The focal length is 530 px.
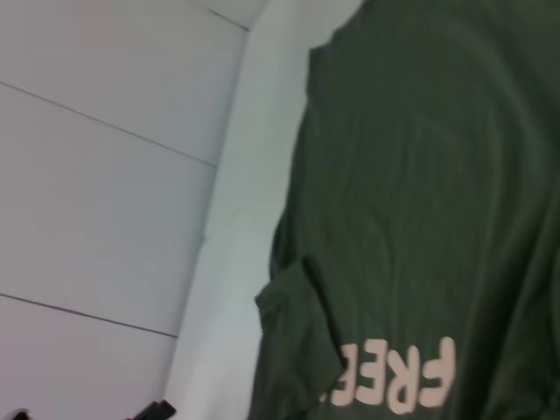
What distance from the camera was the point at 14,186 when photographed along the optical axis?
1.00 metres

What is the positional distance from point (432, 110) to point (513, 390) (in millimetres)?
275

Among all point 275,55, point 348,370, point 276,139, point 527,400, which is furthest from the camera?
point 275,55

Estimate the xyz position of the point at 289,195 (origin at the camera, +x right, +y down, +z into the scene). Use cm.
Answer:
(0.6, -2.3, 72.8)

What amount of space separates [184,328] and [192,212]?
265mm

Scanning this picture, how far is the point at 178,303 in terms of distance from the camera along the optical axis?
1.08 metres

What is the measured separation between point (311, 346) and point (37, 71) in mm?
866

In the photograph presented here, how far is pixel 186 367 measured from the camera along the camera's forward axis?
923 millimetres

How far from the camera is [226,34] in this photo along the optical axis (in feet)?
4.43

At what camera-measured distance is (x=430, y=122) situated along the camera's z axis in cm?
49.3

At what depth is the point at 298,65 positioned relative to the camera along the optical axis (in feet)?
3.00

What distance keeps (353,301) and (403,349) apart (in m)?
0.10

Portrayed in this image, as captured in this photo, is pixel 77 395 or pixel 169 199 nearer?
pixel 77 395

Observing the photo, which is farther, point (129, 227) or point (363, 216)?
point (129, 227)

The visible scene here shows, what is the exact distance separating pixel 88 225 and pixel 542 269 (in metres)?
0.90

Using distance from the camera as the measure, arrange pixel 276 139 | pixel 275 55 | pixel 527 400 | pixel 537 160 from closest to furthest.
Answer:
pixel 527 400 < pixel 537 160 < pixel 276 139 < pixel 275 55

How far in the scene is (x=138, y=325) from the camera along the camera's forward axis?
3.364 feet

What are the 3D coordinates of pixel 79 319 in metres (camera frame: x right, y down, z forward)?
(-0.375, 0.196, 0.976)

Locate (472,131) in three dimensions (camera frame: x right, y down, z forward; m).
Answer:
(0.152, -0.066, 0.434)

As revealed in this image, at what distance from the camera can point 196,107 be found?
1250 mm

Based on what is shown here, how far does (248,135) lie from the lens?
105.3 centimetres

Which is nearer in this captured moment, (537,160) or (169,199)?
(537,160)

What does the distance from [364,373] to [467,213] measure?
0.535ft
